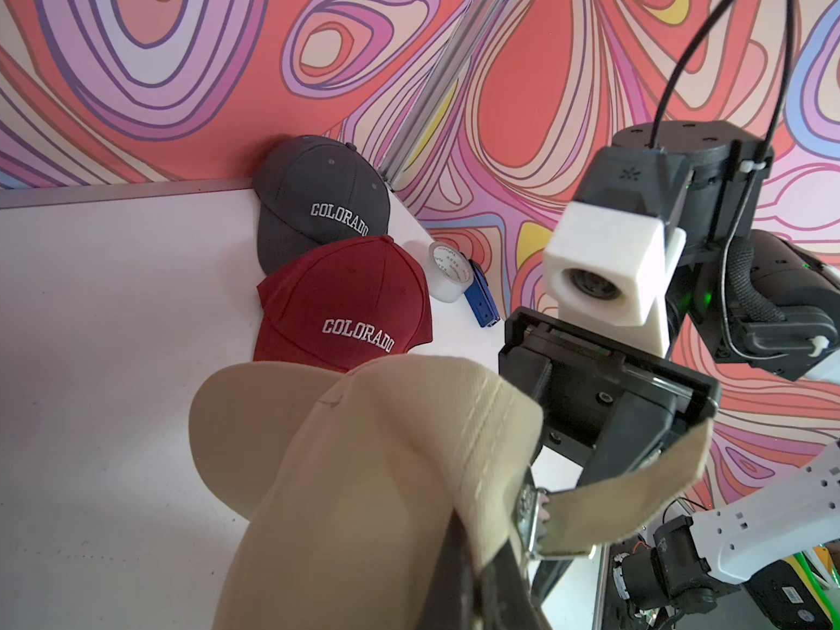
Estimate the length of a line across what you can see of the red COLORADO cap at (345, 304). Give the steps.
True span ~ 18.9 cm
Opposite edges: (260, 328), (426, 283)
Apparent span = sqrt((426 - 260)**2 + (328 - 283)**2) = 172 px
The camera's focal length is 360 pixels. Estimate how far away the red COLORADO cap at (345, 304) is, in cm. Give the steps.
Distance from the camera = focal length * true span / apparent span = 360 * 18.9 / 172 = 39.6 cm
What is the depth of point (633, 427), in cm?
15.4
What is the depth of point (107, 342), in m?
0.307
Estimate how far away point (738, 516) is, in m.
0.420
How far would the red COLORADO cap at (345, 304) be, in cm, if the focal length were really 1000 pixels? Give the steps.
Distance from the camera = focal length * true span / apparent span = 1000 * 18.9 / 172 = 109.9 cm
